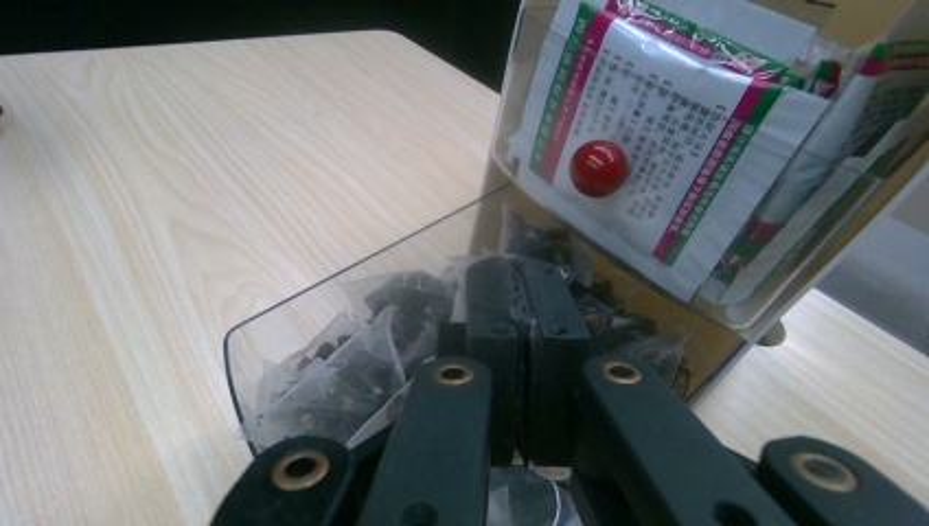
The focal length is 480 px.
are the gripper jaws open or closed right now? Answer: The jaws look closed, or very nearly so.
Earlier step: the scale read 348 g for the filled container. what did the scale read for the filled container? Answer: The scale read 348 g.
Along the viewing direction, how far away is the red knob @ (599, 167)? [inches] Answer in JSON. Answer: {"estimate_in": 5.6}
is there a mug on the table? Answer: No, there's no mug in view.
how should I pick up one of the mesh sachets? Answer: Gently, with a light pinch to avoid tearing it.
